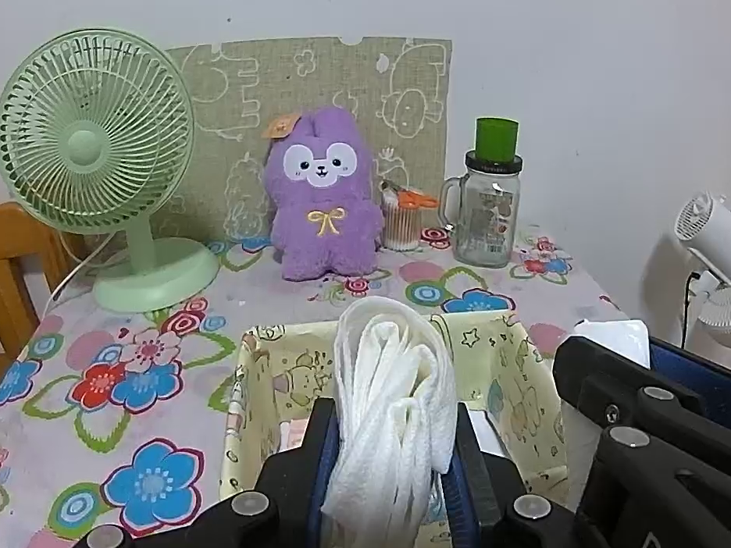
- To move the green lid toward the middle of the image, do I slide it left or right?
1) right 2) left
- 2
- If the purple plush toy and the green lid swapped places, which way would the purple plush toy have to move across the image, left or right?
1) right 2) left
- 1
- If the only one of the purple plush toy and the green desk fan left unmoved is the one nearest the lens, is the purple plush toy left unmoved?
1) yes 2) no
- 2
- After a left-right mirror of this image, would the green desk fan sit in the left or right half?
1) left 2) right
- 2
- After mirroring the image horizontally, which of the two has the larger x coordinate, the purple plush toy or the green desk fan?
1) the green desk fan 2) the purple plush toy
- 1
